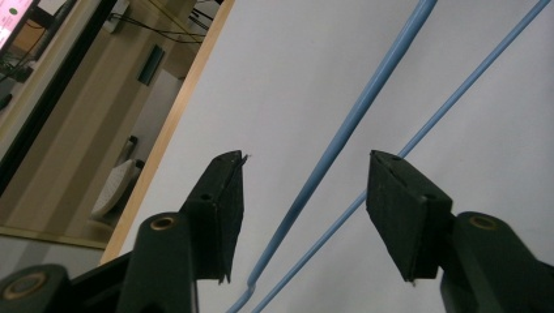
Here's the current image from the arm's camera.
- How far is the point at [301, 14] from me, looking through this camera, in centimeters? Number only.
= 36.3
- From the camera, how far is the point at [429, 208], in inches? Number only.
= 2.7
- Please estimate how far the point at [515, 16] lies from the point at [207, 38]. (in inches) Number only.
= 20.0
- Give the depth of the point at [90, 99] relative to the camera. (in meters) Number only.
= 1.242
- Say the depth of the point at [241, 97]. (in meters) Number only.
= 0.371
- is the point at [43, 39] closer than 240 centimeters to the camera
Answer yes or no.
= Yes.
